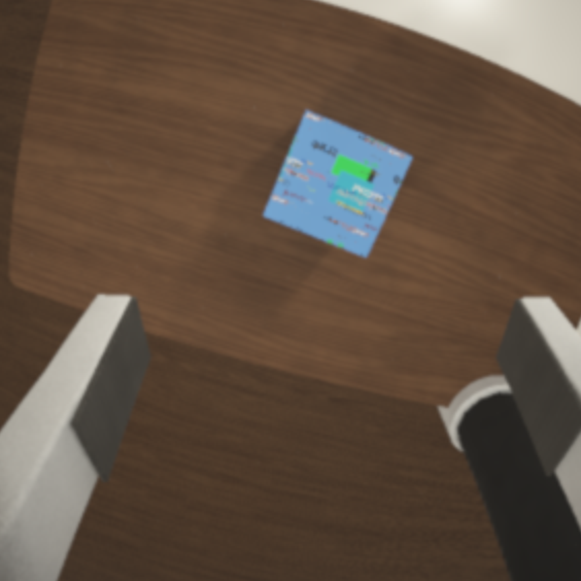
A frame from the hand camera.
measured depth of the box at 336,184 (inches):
10
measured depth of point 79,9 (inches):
12
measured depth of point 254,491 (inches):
59
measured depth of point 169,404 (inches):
54
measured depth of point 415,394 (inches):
16
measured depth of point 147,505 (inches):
61
